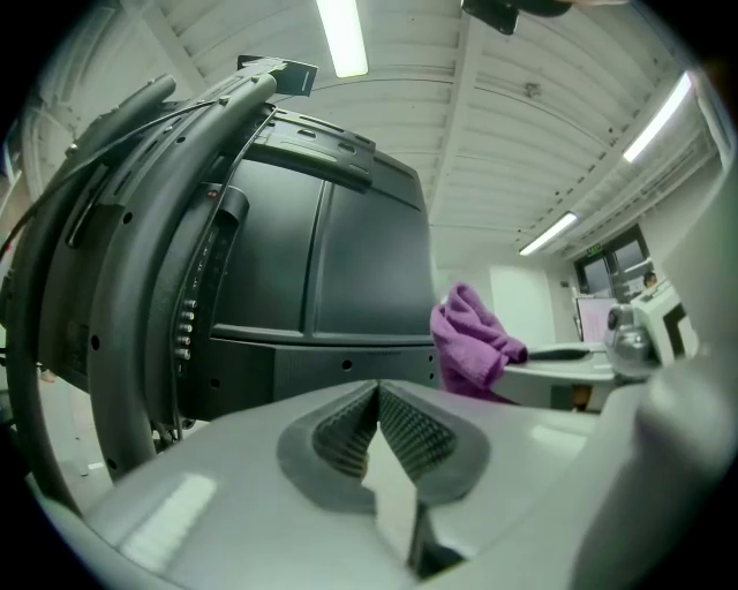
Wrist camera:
| cloth position in the image | (471, 340) |
| measured depth of pixel (241, 297) | 19.1 cm |
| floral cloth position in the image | floral cloth not visible |
